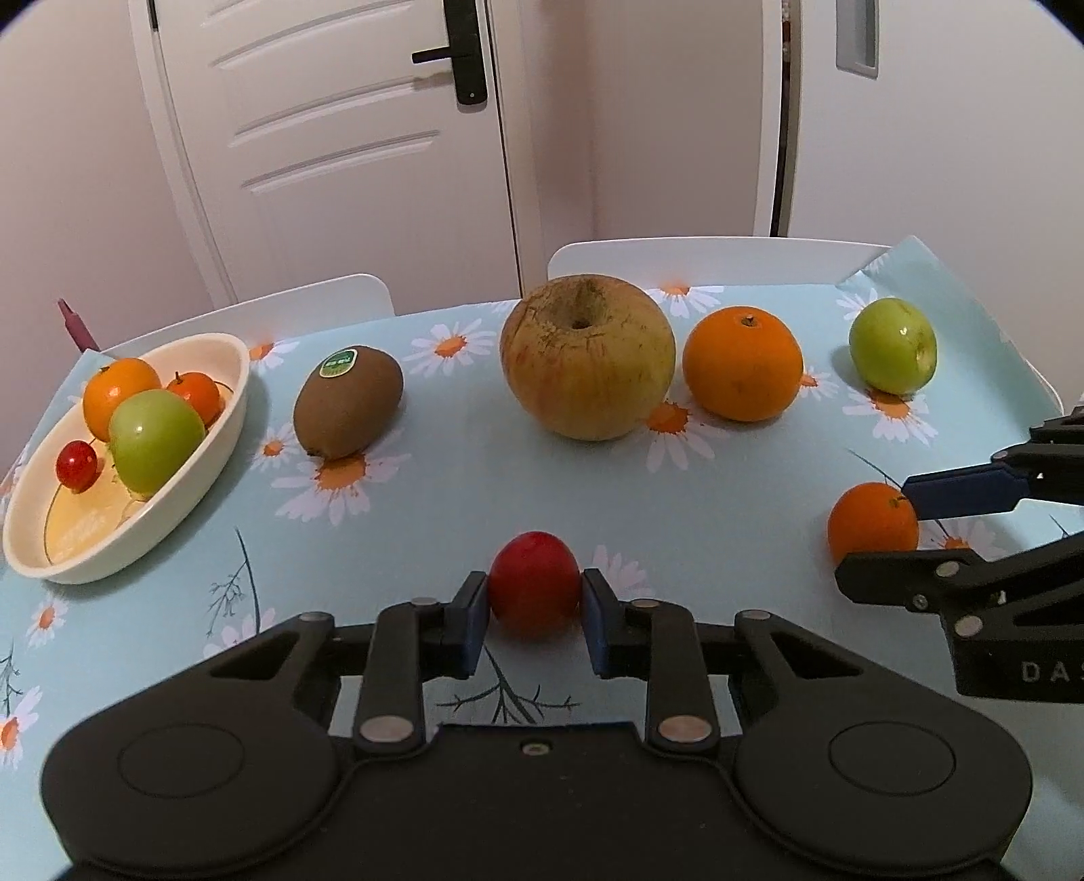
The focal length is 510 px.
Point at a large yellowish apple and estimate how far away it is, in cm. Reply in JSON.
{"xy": [588, 358], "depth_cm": 18.2}
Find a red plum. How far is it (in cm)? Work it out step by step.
Position in the image: (534, 585)
Opposite edges: (534, 531), (534, 641)
Size in pixels = 641 - 531 = 110 px
True size ≈ 3.3 cm
Depth = focal length * true size / size in pixels = 510 * 3.3 / 110 = 15.3 cm
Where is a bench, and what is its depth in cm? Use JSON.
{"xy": [434, 522], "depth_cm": 19.9}
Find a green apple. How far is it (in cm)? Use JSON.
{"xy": [893, 346], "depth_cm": 20.7}
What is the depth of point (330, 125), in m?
0.862
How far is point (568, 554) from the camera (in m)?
0.147
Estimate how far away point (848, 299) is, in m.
0.301
